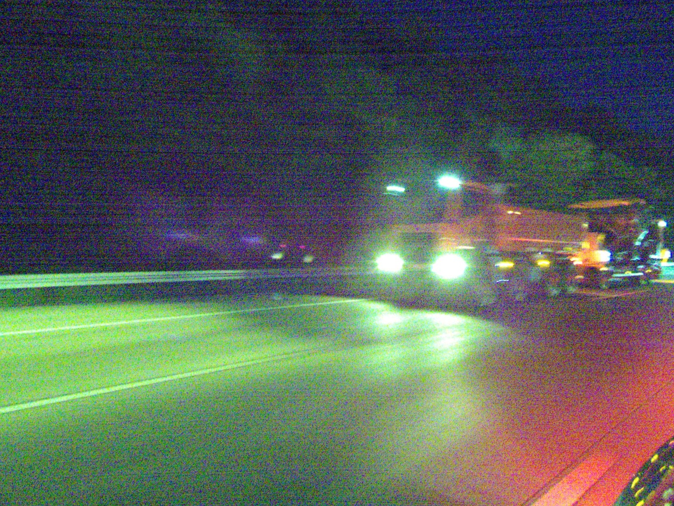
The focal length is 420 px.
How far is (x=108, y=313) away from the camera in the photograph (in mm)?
8953

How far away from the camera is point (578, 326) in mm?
8326

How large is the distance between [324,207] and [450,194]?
10.8 meters

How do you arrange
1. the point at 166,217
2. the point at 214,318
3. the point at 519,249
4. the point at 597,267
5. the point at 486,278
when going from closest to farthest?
1. the point at 214,318
2. the point at 486,278
3. the point at 519,249
4. the point at 166,217
5. the point at 597,267

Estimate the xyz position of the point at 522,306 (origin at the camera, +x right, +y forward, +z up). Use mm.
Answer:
(4875, 11394, -1338)

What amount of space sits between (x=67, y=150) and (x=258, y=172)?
8334 mm

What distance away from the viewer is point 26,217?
41.8 ft

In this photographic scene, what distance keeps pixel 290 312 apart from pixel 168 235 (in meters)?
8.07

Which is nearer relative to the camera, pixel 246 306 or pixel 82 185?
pixel 246 306

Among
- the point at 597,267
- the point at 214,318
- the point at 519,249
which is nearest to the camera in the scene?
the point at 214,318

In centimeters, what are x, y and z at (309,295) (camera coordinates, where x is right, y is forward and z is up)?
(-86, 1294, -125)

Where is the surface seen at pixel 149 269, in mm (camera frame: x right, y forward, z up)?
(-6372, 14162, -550)

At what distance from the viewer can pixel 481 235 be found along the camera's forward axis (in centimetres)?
1157

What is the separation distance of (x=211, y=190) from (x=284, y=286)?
6673mm

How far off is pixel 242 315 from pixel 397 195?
573 centimetres

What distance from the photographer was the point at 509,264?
12381mm

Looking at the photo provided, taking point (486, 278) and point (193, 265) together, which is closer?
point (486, 278)

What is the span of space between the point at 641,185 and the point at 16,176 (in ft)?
279

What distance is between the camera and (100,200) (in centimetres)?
1561

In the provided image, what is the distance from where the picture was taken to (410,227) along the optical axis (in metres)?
12.0

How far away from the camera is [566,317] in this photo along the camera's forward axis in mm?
9541

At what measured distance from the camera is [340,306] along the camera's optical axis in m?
10.8

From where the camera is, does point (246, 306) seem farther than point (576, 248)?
No
